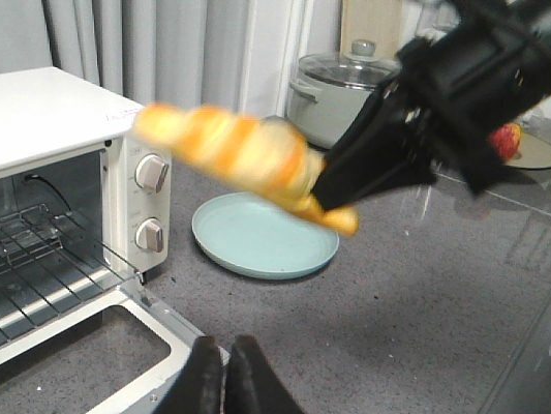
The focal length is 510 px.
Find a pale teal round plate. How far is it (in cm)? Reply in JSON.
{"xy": [241, 230], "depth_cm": 70.5}
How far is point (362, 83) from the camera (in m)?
0.916
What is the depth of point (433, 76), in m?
0.268
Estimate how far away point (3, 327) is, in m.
0.460
